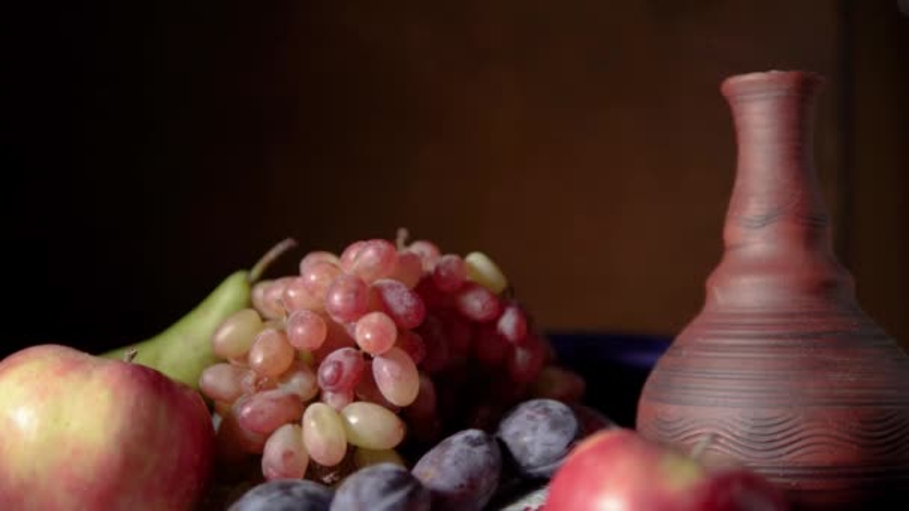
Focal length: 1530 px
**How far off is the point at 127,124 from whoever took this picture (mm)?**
About 869 millimeters

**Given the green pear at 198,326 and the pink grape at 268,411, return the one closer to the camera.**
The pink grape

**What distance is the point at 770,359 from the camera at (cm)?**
About 52.2 centimeters

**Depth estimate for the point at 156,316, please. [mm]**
About 887 millimeters

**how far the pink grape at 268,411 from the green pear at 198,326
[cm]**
About 10.9 centimeters

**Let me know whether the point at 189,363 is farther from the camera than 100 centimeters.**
No

